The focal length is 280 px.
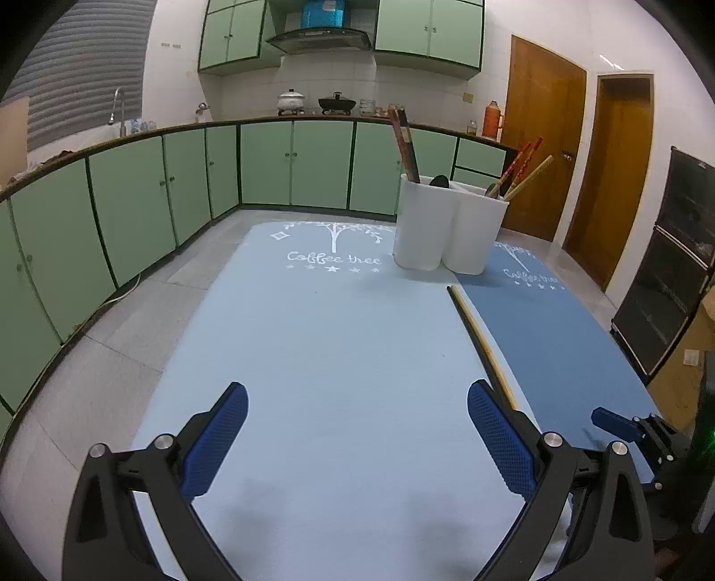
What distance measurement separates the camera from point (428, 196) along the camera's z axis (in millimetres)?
311

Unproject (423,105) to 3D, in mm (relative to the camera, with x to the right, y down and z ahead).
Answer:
(575, -1722, 1868)

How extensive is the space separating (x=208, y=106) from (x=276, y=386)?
9.373 ft

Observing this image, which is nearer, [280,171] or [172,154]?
[172,154]

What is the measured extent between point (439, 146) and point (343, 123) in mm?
694

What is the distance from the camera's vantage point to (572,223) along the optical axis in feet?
6.762

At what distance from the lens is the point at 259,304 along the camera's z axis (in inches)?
11.25

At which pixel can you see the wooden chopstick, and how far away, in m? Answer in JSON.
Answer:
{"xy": [481, 342], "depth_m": 0.262}

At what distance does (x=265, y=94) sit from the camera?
1927 mm

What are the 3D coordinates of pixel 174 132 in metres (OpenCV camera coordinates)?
(-1.032, -0.964, 1.058)

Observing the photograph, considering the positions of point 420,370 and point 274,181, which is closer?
point 420,370

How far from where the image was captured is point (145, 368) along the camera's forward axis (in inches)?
29.54

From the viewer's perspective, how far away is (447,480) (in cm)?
15.1

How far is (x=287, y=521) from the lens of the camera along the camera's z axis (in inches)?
4.78

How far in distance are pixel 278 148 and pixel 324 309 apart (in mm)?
1996

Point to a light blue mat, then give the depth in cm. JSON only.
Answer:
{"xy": [312, 357], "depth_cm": 23.3}

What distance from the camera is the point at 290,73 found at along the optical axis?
1.790m

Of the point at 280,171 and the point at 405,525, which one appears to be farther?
the point at 280,171

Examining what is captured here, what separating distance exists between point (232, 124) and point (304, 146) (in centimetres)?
62.6

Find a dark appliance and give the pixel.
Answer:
(670, 267)
